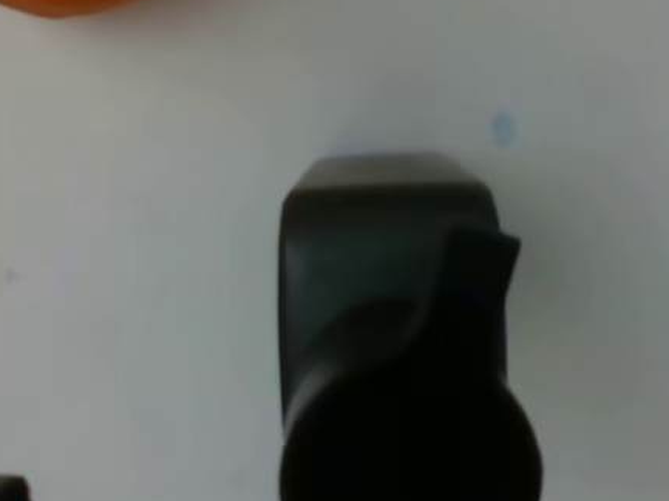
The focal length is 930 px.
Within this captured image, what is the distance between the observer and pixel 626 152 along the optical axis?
0.23 metres

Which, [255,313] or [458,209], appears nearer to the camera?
[458,209]

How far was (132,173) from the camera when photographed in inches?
9.00

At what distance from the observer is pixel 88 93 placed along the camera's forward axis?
0.739ft

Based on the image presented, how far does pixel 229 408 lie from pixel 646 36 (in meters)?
0.14

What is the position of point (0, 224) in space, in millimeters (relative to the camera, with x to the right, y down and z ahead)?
(-81, -6, 231)

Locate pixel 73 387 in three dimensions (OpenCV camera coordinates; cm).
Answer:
(-6.6, 3.5, 23.8)

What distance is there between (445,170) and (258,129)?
4.9cm

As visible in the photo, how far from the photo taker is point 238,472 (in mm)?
241

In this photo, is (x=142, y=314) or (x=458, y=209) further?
(x=142, y=314)

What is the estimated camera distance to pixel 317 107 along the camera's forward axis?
22.5 cm

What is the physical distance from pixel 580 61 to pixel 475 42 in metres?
0.03

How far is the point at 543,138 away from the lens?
0.23m

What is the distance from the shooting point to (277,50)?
22.3 centimetres

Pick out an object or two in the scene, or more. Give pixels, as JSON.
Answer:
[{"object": "dark grey pump bottle", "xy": [393, 348]}]

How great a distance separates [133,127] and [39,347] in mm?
60

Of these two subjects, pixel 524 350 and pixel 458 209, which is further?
pixel 524 350

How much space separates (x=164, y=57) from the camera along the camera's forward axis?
0.22 m
